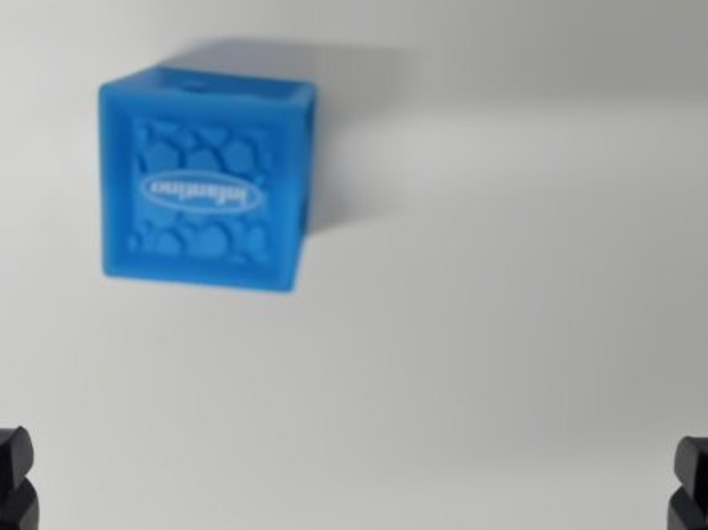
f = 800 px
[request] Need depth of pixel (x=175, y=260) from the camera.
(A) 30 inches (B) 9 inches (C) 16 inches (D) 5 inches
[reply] B
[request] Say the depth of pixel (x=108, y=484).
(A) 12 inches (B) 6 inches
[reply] A
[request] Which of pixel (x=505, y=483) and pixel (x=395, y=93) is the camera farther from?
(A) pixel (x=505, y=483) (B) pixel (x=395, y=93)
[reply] A
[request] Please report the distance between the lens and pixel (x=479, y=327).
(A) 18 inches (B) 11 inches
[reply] B
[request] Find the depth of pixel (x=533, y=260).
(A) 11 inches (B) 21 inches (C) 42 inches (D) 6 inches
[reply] A
